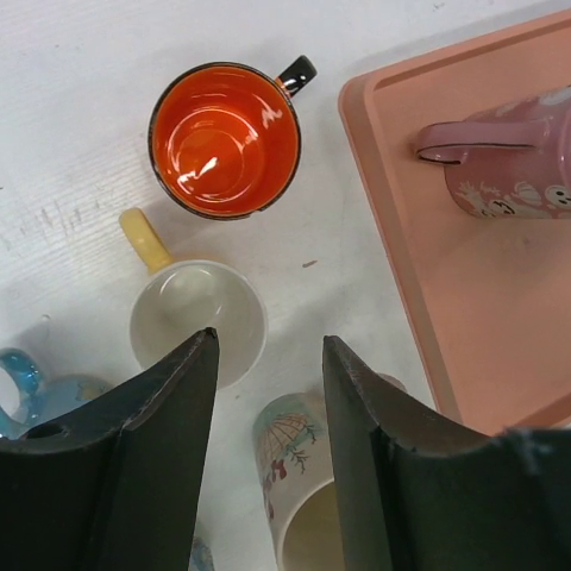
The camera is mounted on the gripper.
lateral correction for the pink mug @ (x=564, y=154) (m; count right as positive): +0.16
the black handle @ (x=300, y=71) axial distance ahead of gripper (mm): 202
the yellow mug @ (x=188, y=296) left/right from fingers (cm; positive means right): -7
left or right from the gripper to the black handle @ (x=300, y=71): right
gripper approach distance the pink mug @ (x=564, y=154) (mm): 149
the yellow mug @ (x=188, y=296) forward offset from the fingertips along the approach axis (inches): 6
